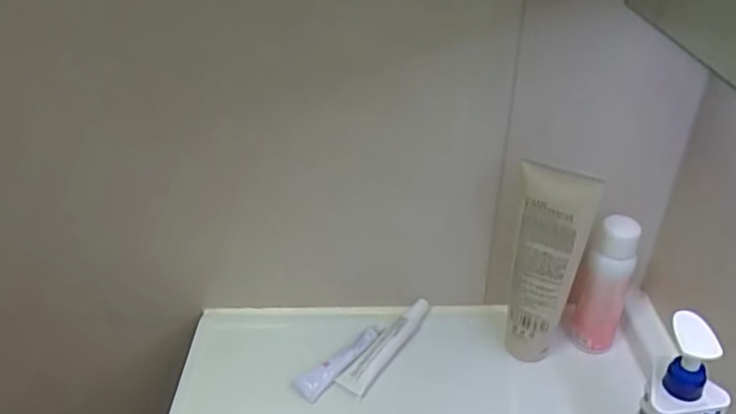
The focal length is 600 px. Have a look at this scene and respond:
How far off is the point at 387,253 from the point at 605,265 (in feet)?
0.83

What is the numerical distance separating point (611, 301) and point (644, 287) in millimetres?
94

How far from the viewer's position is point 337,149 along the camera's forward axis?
57.7 cm

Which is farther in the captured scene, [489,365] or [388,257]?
[388,257]

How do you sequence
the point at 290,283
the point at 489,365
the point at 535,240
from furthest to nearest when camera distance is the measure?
the point at 290,283 → the point at 489,365 → the point at 535,240

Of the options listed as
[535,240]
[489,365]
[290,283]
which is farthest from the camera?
[290,283]

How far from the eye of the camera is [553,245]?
1.823 ft

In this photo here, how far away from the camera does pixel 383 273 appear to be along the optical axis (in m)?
0.74

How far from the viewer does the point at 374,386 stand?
59.5cm

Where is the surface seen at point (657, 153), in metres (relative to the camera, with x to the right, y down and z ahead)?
(0.309, -0.057, 0.636)

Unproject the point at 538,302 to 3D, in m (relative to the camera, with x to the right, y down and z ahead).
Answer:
(0.169, 0.094, 0.590)

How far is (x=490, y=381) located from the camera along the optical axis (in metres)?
0.61

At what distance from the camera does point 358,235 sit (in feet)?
2.30

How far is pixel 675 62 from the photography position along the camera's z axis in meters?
0.53

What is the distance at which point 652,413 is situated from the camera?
44.2 centimetres

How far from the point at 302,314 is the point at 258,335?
0.179ft

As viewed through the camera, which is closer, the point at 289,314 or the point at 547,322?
the point at 547,322

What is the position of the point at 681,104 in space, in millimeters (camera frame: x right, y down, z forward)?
(302, -98, 575)

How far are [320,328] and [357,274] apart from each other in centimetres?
11.3

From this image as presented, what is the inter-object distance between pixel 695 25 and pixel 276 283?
524 millimetres

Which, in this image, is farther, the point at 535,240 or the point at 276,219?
the point at 276,219

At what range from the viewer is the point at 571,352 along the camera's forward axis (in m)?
0.63

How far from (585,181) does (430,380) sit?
0.25 metres
